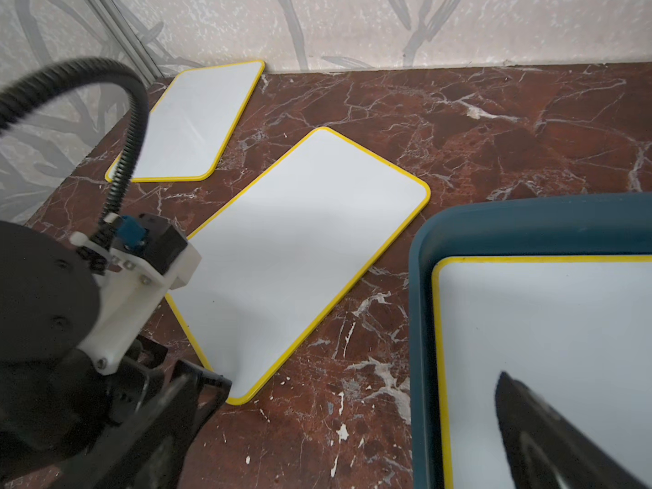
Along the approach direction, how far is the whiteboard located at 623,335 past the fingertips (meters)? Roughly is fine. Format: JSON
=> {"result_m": 0.11}
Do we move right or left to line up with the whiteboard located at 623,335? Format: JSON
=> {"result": "right"}
